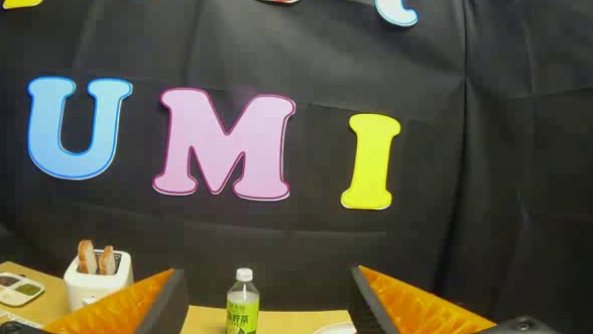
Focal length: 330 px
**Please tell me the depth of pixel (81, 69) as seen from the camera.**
717 millimetres.

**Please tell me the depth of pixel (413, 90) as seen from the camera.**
928 millimetres.

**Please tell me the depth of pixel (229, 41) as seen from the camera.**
807 millimetres.

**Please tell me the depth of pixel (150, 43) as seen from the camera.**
759 millimetres.

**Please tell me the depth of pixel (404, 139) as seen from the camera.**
920 millimetres.

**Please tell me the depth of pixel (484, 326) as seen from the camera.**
82 millimetres.

